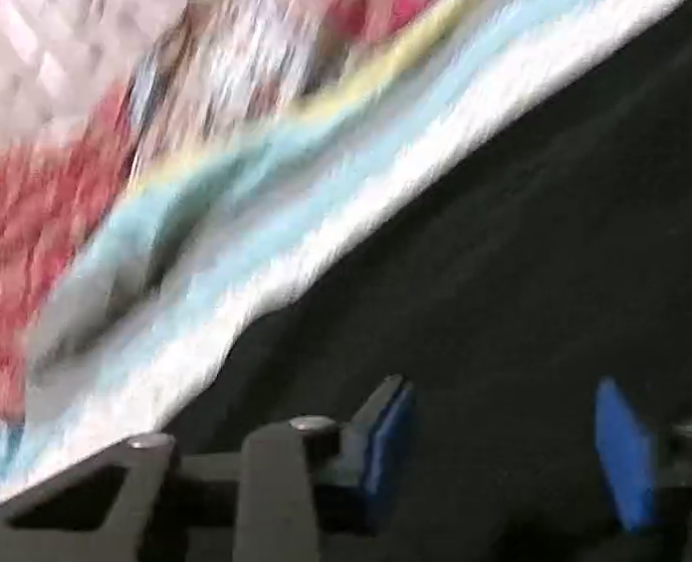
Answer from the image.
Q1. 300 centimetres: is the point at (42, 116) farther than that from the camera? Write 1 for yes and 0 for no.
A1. 0

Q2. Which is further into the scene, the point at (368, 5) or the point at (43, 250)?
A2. point at (43, 250)

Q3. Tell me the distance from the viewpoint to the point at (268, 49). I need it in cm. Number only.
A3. 92.3

